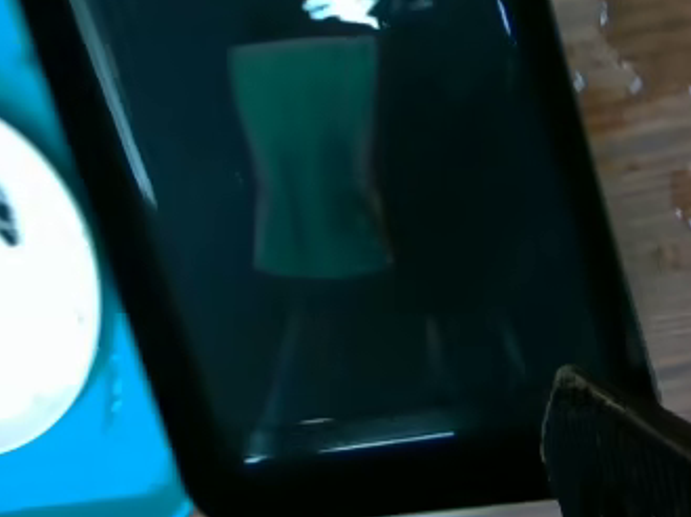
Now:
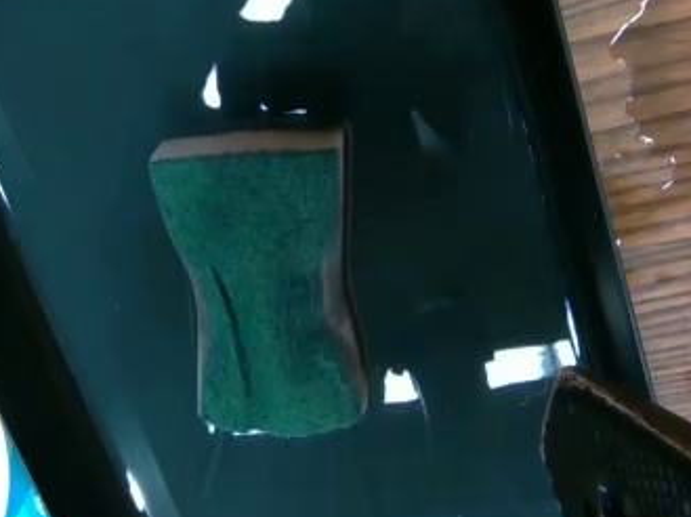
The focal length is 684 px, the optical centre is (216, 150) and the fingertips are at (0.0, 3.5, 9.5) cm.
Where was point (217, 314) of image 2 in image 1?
[274, 175]
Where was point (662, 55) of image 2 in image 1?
out of view
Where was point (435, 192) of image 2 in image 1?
[446, 94]
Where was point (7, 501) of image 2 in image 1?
[91, 347]
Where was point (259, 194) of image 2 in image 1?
[311, 75]
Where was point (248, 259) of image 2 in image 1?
[301, 129]
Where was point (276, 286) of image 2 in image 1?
[320, 151]
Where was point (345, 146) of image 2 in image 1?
[377, 49]
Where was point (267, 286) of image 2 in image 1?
[314, 151]
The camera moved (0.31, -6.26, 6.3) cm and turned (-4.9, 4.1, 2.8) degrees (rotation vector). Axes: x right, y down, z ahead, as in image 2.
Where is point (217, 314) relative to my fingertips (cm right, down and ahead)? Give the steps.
In image 1: (274, 175)
Lens distortion: small
Corrected for the turn = (274, 175) rotated by (4.9, -4.1, -2.8) degrees = (225, 115)
Disparity in y = 115 - 314 = -199 px
Pixels from centre = 115 - 150 = -35 px
Depth = (focal length * move down - pixels from centre * move ahead) / disparity = (684 * (-6.26) - (-35) * 6.3) / (-199) = (-4281.84 - (-220.5)) / (-199) = -4061.34 / (-199) = 20.4 cm
Right of the camera = (x - centre x) * depth / focal length = (217 - 216) * 20.4 / 684 = 0.0 cm
Down from the camera = (y - centre y) * depth / focal length = (314 - 150) * 20.4 / 684 = 4.9 cm
Offset = (right, down, depth) - fingertips = (0.0, 4.9, 20.4) - (0.0, 3.5, 9.5) = (0.0, 1.4, 10.9) cm
Between the fingers? no
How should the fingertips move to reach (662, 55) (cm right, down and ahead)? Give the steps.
In image 1: out of view, so can't triangulate
Depth by eye: about 18.9 cm
Right of the camera: about 12.5 cm
Down from the camera: about -2.7 cm
Offset = (right, down, depth) - fingertips = (12.5, -2.7, 18.9) - (0.0, 3.5, 9.5) = (12.5, -6.2, 9.4) cm
Between the fingers? no
